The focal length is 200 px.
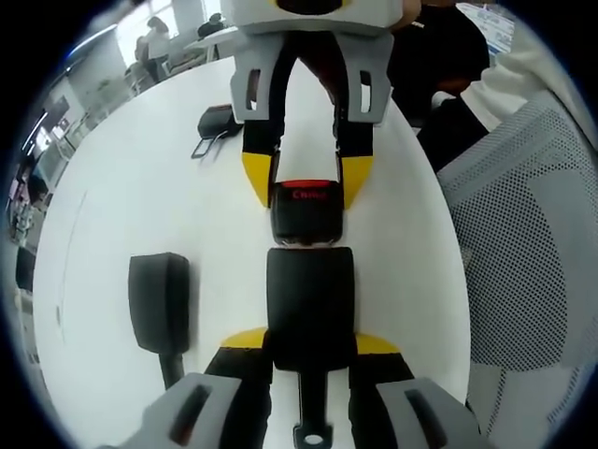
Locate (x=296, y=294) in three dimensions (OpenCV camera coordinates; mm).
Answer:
(-5, 29, 101)

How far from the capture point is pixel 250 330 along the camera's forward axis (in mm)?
97

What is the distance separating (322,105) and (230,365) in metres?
0.271

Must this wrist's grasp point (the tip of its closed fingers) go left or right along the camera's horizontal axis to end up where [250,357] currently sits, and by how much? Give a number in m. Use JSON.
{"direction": "left", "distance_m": 0.028}

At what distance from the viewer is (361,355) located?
7.8cm

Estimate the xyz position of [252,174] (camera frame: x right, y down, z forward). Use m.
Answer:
(-0.037, -0.045, 0.130)

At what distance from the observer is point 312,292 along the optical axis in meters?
0.101

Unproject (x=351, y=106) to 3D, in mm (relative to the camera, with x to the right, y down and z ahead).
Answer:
(28, -79, 97)

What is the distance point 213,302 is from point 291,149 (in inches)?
6.03

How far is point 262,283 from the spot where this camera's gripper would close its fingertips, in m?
0.047

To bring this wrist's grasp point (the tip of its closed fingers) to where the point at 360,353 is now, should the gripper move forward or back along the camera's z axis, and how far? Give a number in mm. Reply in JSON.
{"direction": "back", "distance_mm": 36}

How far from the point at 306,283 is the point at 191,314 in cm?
9.6

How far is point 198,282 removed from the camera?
0.133m

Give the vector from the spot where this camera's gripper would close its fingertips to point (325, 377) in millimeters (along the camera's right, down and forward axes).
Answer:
(8, 24, -19)

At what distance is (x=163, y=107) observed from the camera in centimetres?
24.5

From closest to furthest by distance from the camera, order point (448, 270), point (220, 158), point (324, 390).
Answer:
point (324, 390)
point (448, 270)
point (220, 158)

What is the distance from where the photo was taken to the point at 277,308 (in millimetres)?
100

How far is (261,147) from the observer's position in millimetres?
119

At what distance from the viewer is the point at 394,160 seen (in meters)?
0.176

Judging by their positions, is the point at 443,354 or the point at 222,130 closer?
the point at 443,354

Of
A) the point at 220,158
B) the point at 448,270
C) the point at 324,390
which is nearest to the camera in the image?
the point at 324,390

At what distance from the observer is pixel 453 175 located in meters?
0.158

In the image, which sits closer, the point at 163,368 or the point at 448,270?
the point at 163,368

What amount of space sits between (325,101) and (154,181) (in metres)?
0.234

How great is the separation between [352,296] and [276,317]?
42 millimetres

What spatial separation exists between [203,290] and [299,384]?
3.74 inches
